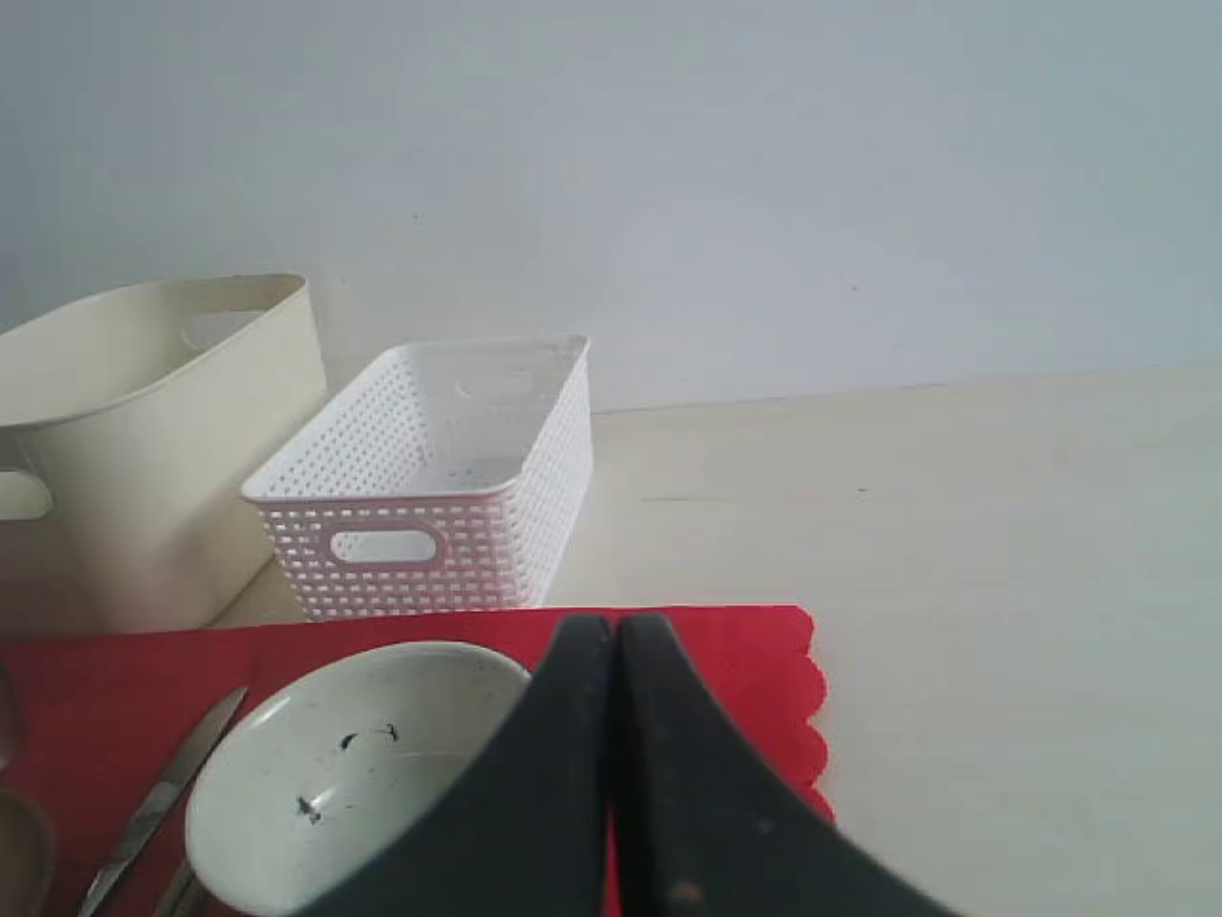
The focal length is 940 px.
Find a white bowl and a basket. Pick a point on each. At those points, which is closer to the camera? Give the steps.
White bowl: pixel (340, 759), depth ≈ 39.4 cm
Basket: pixel (489, 457), depth ≈ 66.5 cm
Compare the depths: 39.4 < 66.5
Closer: white bowl
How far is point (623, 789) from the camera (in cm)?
9.8
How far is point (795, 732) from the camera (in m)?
0.39
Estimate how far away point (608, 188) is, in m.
0.65
